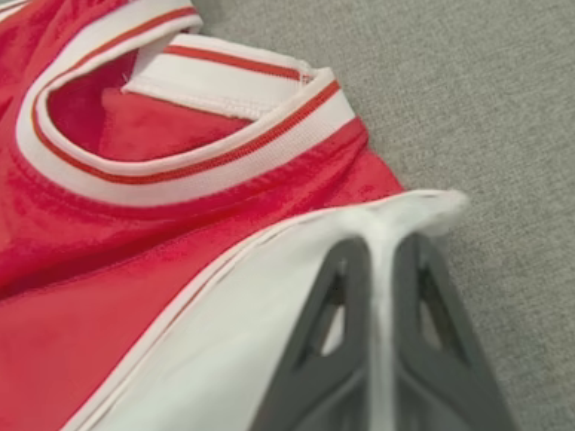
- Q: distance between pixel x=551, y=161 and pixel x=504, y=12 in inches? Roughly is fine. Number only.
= 3
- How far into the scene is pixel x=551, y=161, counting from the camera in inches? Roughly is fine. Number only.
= 8
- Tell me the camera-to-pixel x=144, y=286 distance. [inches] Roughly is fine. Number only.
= 9
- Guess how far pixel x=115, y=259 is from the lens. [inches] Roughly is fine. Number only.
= 10
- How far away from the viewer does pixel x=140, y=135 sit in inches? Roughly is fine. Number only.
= 10
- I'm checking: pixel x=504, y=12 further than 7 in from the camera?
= Yes.
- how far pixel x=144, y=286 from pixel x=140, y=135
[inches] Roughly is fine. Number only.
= 2
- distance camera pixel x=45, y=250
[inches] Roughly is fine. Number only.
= 10
